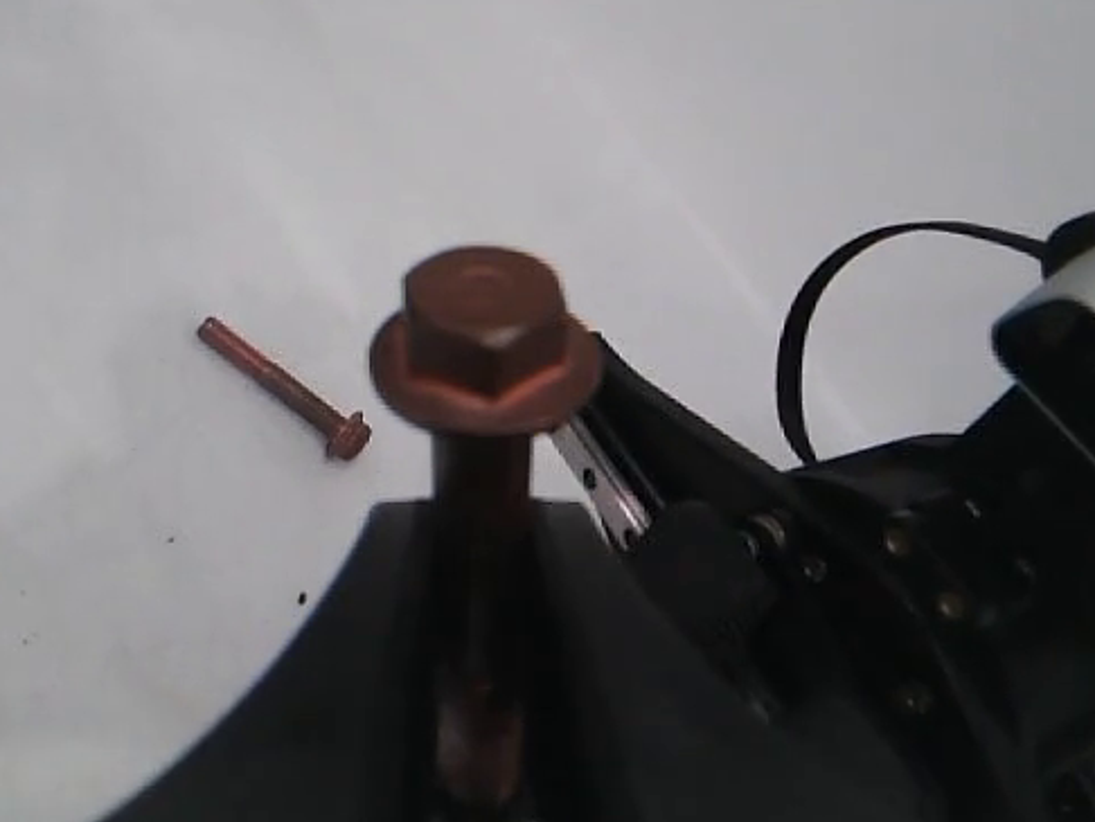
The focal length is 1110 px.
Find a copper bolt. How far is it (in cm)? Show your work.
Pixel: (343, 431)
Edges: (220, 321), (359, 449)
Span in the image = √((359 − 220)² + (449 − 321)²) = 189 px
Actual span ≈ 6.8 cm
Depth = focal length × actual span / span in the image = 1110 × 6.8 / 189 = 39.9 cm
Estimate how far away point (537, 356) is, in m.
0.094
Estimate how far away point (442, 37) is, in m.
0.653
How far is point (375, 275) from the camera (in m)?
0.483
